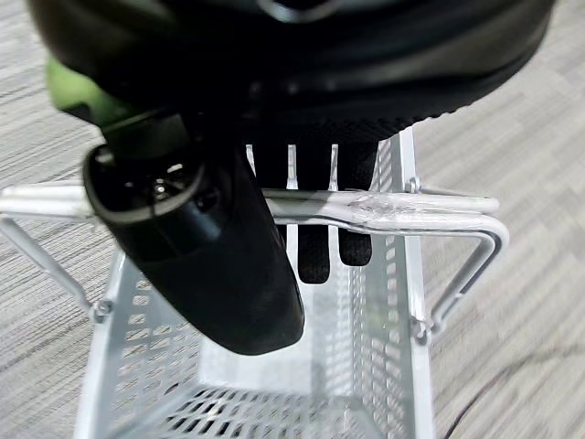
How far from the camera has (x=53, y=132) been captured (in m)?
0.66

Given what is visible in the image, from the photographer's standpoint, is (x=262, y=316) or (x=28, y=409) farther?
(x=28, y=409)

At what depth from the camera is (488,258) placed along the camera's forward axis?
0.426 ft

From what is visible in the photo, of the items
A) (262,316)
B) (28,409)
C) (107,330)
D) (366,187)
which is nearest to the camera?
(262,316)

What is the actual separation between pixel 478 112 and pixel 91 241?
1134 millimetres

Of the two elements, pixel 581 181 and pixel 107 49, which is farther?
pixel 581 181

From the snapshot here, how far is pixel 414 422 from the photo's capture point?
8.42 inches

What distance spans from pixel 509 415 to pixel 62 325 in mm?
884

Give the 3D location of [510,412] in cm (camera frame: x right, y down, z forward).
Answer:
(44.2, 37.0, 55.2)

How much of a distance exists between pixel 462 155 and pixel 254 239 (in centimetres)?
92.3

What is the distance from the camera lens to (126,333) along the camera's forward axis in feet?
0.82

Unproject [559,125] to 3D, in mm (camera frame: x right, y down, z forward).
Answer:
(865, -333, 881)

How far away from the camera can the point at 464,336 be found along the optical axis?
607 millimetres

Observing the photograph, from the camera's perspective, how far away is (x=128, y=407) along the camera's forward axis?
25.6 centimetres

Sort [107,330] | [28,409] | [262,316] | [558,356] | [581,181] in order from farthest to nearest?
[581,181]
[558,356]
[28,409]
[107,330]
[262,316]

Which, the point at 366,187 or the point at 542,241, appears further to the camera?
the point at 542,241

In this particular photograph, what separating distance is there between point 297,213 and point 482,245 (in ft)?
0.30

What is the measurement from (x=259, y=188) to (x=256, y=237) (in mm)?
13

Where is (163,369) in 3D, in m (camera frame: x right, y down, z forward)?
(-0.144, 0.158, 0.310)

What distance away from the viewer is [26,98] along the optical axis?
684 millimetres

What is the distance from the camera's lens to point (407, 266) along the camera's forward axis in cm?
23.5

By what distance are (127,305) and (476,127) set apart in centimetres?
101.2

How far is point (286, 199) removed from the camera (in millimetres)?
99
